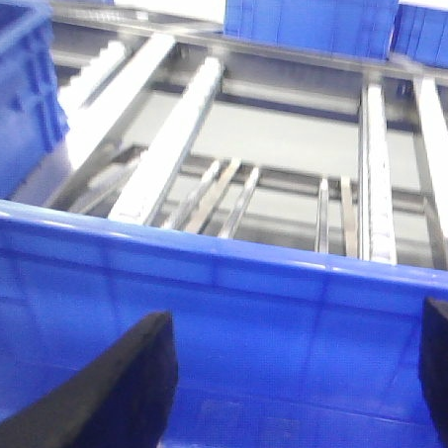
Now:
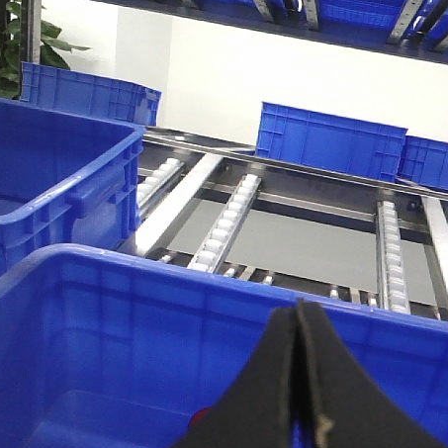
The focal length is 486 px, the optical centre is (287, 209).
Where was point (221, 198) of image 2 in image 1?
[177, 90]
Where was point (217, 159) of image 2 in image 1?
[169, 45]
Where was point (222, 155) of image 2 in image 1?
[175, 40]
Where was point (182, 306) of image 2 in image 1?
[77, 262]
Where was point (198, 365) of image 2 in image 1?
[116, 326]
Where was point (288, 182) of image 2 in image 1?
[257, 69]
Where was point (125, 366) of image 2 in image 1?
[28, 328]
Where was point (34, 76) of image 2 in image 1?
out of view
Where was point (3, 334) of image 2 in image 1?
out of view
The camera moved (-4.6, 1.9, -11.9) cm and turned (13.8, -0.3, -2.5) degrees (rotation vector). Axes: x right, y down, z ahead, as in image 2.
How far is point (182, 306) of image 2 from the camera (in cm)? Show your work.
Match in image 1: (77, 262)
Lens distortion: small
Corrected for the turn = (77, 262) rotated by (-13.8, 0.3, 2.5) degrees = (64, 376)
Parallax in x = 64 − 182 = -118 px
Pixels from centre = 64 − 287 = -223 px
Depth = (focal length × move right − pixels from centre × move ahead) / parallax = (486 × (-4.6) − (-223) × (-11.9)) / (-118) = (-2235.6 − 2653.7) / (-118) = -4889.3 / (-118) = 41.4 cm
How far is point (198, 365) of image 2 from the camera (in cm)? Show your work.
Match in image 1: (116, 326)
Lens distortion: small
Corrected for the turn = (116, 326) rotated by (-13.8, 0.3, 2.5) degrees = (95, 451)
Parallax in x = 95 − 198 = -103 px
Pixels from centre = 95 − 287 = -192 px
Depth = (focal length × move right − pixels from centre × move ahead) / parallax = (486 × (-4.6) − (-192) × (-11.9)) / (-103) = (-2235.6 − 2284.8) / (-103) = -4520.4 / (-103) = 43.9 cm
